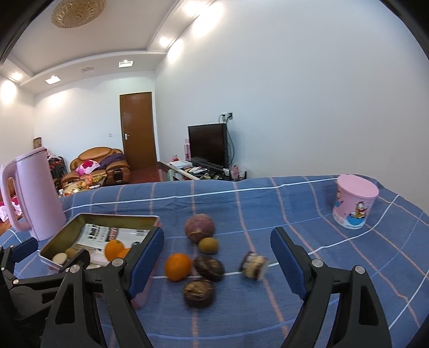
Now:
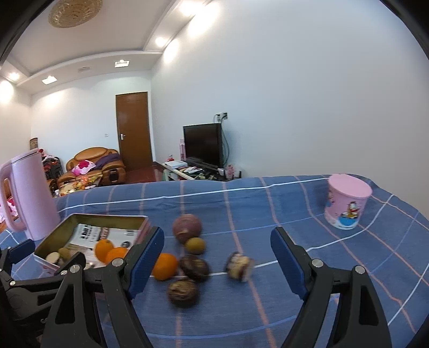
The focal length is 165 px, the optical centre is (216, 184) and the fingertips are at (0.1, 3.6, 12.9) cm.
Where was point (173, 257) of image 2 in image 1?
[186, 258]
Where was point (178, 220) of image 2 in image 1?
[191, 220]
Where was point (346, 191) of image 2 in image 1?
[354, 191]
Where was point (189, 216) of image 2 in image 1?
[202, 216]
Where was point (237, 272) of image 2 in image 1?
[252, 271]
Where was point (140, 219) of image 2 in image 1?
[151, 219]
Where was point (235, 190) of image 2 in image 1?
[246, 190]
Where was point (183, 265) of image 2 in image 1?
[197, 265]
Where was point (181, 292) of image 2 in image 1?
[197, 293]
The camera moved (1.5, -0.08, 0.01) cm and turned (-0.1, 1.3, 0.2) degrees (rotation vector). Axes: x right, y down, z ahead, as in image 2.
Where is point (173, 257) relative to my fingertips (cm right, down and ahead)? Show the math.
In image 1: (186, 258)
Lens distortion: too large to triangulate
Estimated depth ≈ 19.8 cm
Right of the camera ≈ -5.7 cm
Down from the camera ≈ 9.7 cm
Offset = (right, down, depth) - fingertips = (-5.7, 9.7, 19.8) - (0.1, 3.6, 12.9) = (-5.8, 6.1, 6.9) cm
Is that point where the fingertips would close? no
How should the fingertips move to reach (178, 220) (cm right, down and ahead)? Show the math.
In image 1: (191, 220)
Lens distortion: small
Corrected for the turn = (191, 220) rotated by (0.1, -1.3, -0.2) degrees = (187, 220)
Parallax in x = 187 - 178 = 9 px, too small to triangulate
Estimated depth ≈ 25.2 cm
Right of the camera ≈ -6.0 cm
Down from the camera ≈ 5.7 cm
Offset = (right, down, depth) - fingertips = (-6.0, 5.7, 25.2) - (0.1, 3.6, 12.9) = (-6.1, 2.1, 12.3) cm
Is that point where the fingertips would close? no
